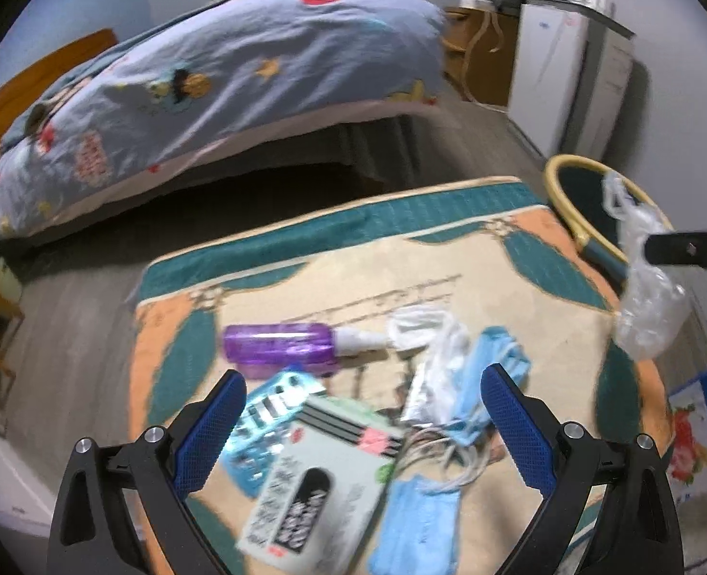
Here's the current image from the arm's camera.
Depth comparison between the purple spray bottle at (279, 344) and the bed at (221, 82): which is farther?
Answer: The bed.
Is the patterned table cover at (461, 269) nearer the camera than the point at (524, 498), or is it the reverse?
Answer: The point at (524, 498).
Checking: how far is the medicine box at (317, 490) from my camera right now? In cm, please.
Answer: Approx. 15.2 cm.
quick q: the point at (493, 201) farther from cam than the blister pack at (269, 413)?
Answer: Yes.
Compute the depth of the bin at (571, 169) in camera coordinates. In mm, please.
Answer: Approx. 350 mm.
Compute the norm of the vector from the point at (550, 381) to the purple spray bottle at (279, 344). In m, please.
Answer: Approx. 0.222 m.
